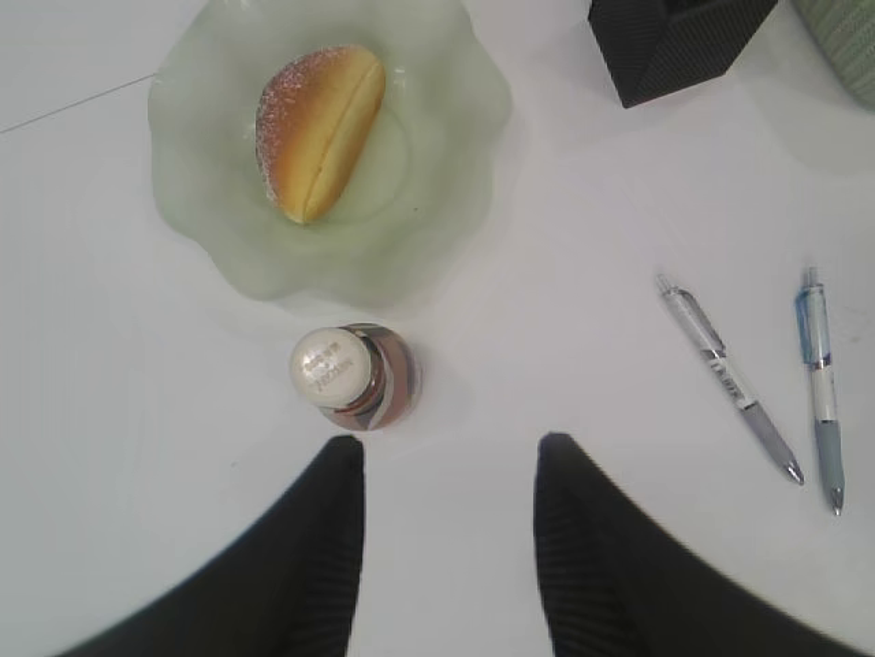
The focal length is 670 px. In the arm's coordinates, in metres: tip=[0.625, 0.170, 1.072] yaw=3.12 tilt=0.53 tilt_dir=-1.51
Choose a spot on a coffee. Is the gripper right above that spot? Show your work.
Coffee: pixel (335, 367)
Spot straight below the gripper: (467, 433)
Error right in the image: about -0.051 m
Error up in the image: about 0.030 m
Image right, in the arm's axes = (cos(yaw), sin(yaw)) = (cos(3.12), sin(3.12)) = (-1.000, 0.022)
Image up, in the arm's axes = (-sin(yaw), cos(yaw)) = (-0.022, -1.000)
Move = error right * image right + error up * image up = -0.051 * (-1.000, 0.022) + 0.030 * (-0.022, -1.000) = (0.050, -0.031) m
Goal = tip + move = (0.625, 0.170) + (0.050, -0.031) = (0.675, 0.139) m
Length of the move = sqrt(0.050^2 + (-0.031)^2) = 0.059 m
Lined up (within 0.02 m)? 0.059 >= 0.02, so no
